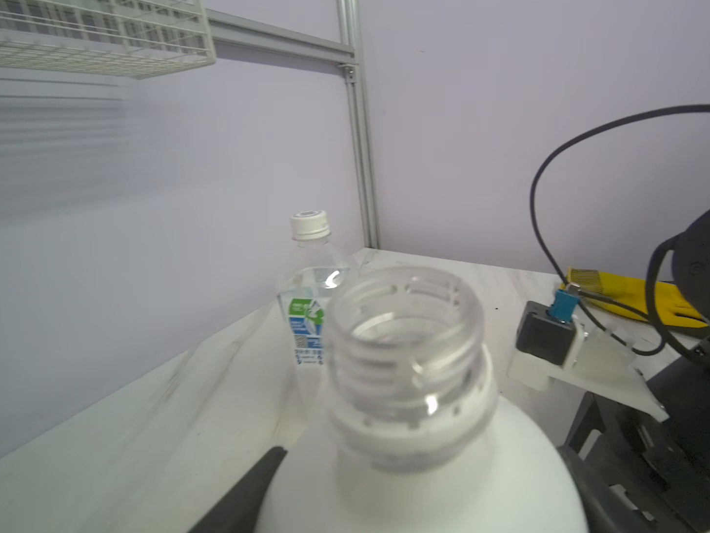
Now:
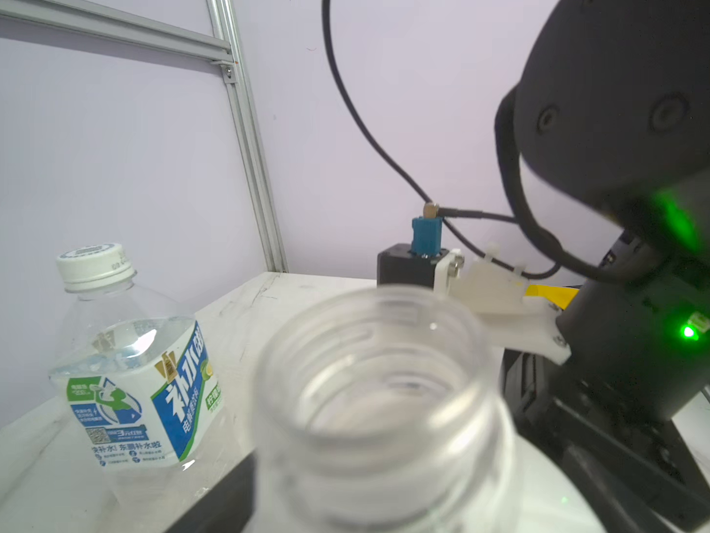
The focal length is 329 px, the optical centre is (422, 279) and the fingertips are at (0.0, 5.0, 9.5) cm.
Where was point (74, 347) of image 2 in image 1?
[295, 278]
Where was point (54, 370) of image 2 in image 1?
[282, 292]
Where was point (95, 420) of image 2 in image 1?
[301, 330]
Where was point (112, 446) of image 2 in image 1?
[308, 350]
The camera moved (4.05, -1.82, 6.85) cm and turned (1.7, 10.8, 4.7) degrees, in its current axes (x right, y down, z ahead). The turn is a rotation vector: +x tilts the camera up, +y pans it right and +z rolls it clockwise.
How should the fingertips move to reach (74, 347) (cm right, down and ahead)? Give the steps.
Match in image 1: (295, 278)
Lens distortion: small
Corrected for the turn = (295, 278) rotated by (-1.7, -10.8, -4.7) degrees = (218, 302)
Parallax in x = 218 - 74 = 144 px
Pixels from centre = 218 - 422 = -204 px
Depth = (focal length × move right - pixels from centre × move ahead) / parallax = (329 × 4.05 - (-204) × 6.85) / 144 = (1332.45 - (-1397.4)) / 144 = 2729.85 / 144 = 19.0 cm
Right of the camera ≈ -20.2 cm
Down from the camera ≈ 3.7 cm
From the fingertips = (right, down, depth) - fingertips = (-20.2, 3.7, 19.0) - (0.0, 5.0, 9.5) = (-20.2, -1.3, 9.5) cm
Is that point where the fingertips would close? no
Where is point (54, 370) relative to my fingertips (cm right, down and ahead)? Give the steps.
Match in image 1: (282, 292)
Lens distortion: small
Corrected for the turn = (282, 292) rotated by (-1.7, -10.8, -4.7) degrees = (203, 319)
Parallax in x = 203 - 54 = 149 px
Pixels from centre = 203 - 422 = -219 px
Depth = (focal length × move right - pixels from centre × move ahead) / parallax = (329 × 4.05 - (-219) × 6.85) / 149 = (1332.45 - (-1500.15)) / 149 = 2832.6 / 149 = 19.0 cm
Right of the camera ≈ -21.3 cm
Down from the camera ≈ 4.9 cm
From the fingertips = (right, down, depth) - fingertips = (-21.3, 4.9, 19.0) - (0.0, 5.0, 9.5) = (-21.3, -0.1, 9.5) cm
Is that point where the fingertips would close? no
